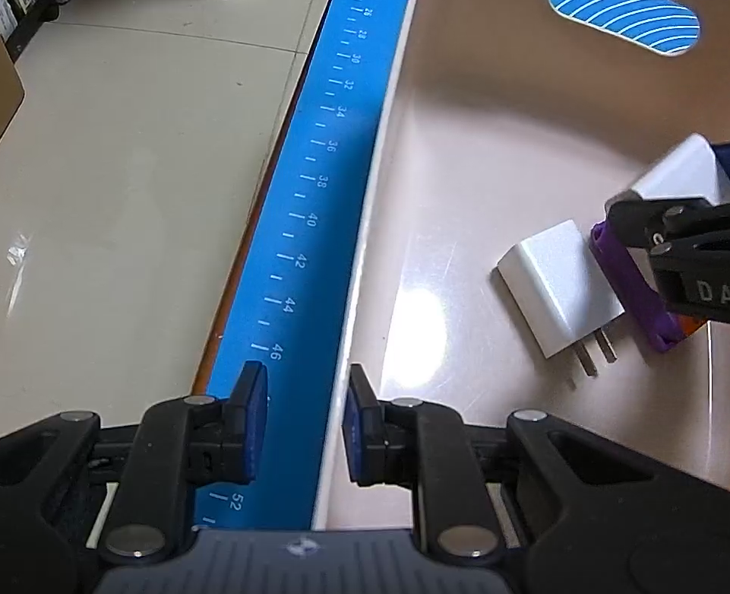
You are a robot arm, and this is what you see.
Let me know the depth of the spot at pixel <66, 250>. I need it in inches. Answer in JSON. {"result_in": 27}
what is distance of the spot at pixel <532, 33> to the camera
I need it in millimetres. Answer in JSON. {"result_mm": 242}
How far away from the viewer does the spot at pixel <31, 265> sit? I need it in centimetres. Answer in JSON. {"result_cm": 67}
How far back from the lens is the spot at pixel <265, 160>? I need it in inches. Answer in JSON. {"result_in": 31}
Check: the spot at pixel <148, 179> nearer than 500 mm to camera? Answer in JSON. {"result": false}
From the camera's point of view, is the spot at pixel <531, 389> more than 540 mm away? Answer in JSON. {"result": false}
